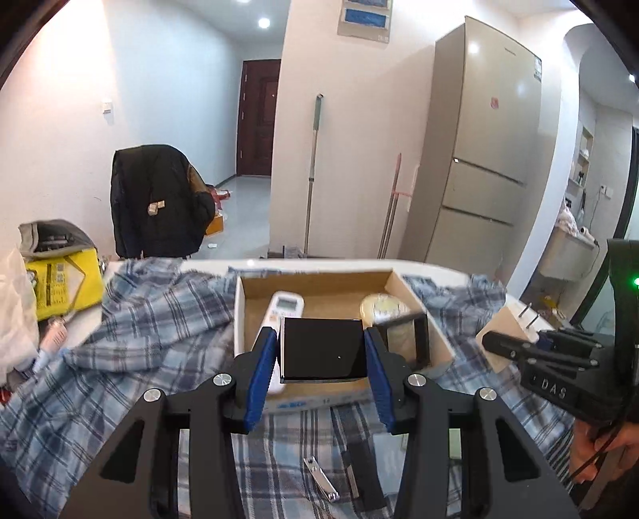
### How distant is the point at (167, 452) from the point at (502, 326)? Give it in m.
0.231 meters

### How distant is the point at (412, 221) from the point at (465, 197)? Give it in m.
0.485 meters

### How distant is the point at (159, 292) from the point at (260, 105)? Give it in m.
4.108 meters

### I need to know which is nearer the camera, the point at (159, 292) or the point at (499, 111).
The point at (159, 292)

